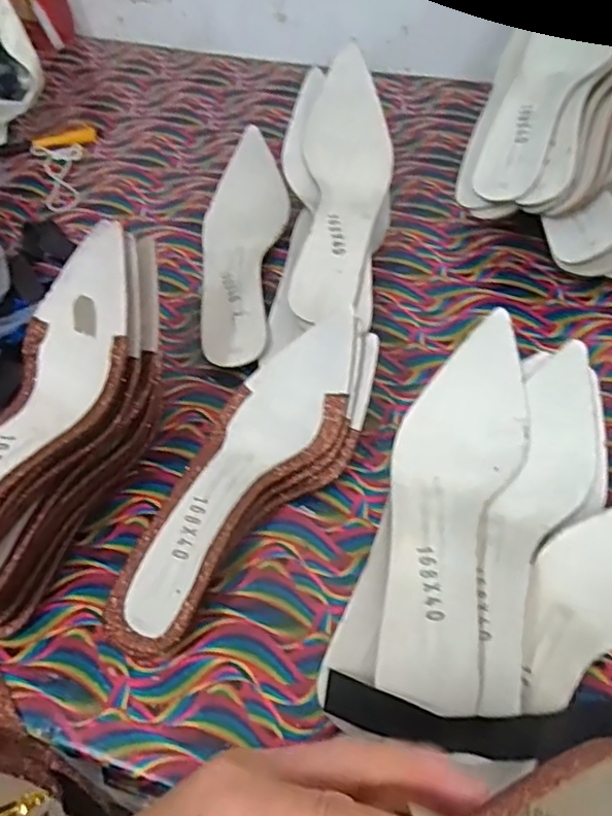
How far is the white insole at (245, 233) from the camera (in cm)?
56.6
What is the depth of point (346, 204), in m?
0.516
